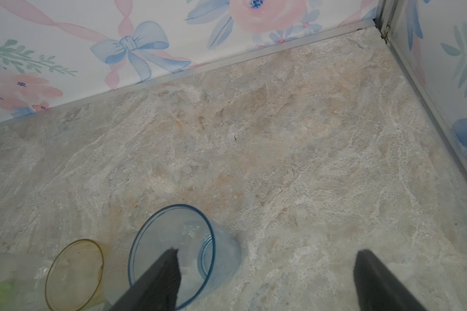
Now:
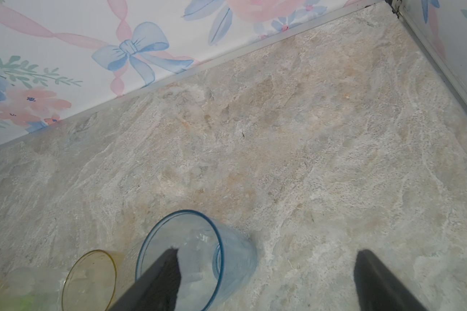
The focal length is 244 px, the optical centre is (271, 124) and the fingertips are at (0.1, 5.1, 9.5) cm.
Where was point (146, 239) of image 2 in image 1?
[139, 232]
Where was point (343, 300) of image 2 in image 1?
[319, 300]
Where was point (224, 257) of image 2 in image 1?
[215, 254]
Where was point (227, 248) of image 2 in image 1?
[218, 244]
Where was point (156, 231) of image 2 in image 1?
[151, 223]
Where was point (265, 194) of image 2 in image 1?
[253, 197]
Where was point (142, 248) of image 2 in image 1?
[135, 240]
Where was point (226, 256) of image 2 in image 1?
[217, 252]
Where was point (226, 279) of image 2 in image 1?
[213, 274]
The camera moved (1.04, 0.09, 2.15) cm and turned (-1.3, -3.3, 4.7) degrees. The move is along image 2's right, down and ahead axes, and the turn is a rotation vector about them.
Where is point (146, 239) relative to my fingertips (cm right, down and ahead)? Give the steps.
In image 1: (139, 232)
Lens distortion: small
With the camera's turn undone = (139, 232) rotated by (1.3, 3.3, -4.7) degrees = (166, 232)
Parallax in x = 166 - 146 = 20 px
Pixels from centre = 166 - 271 = -105 px
Depth = (focal length * move right - pixels from centre * move ahead) / parallax = (244 * 1.04 - (-105) * 2.15) / 20 = (253.76 - (-225.75)) / 20 = 479.51 / 20 = 24.0 cm
Right of the camera ≈ -12.2 cm
Down from the camera ≈ 10.6 cm
From the fingertips = (right, down, depth) - fingertips = (-12.2, 10.6, 24.0) - (0.1, 5.1, 9.5) = (-12.3, 5.5, 14.5) cm
Between the fingers? no
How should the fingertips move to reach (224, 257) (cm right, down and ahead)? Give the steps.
In image 1: (215, 254)
Lens distortion: small
With the camera's turn undone = (215, 254) rotated by (1.3, 3.3, -4.7) degrees = (240, 249)
Parallax in x = 240 - 224 = 16 px
Pixels from centre = 240 - 271 = -31 px
Depth = (focal length * move right - pixels from centre * move ahead) / parallax = (244 * 1.04 - (-31) * 2.15) / 16 = (253.76 - (-66.65)) / 16 = 320.41 / 16 = 20.0 cm
Right of the camera ≈ -3.8 cm
Down from the camera ≈ 10.2 cm
From the fingertips = (right, down, depth) - fingertips = (-3.8, 10.2, 20.0) - (0.1, 5.1, 9.5) = (-3.9, 5.1, 10.5) cm
Between the fingers? no
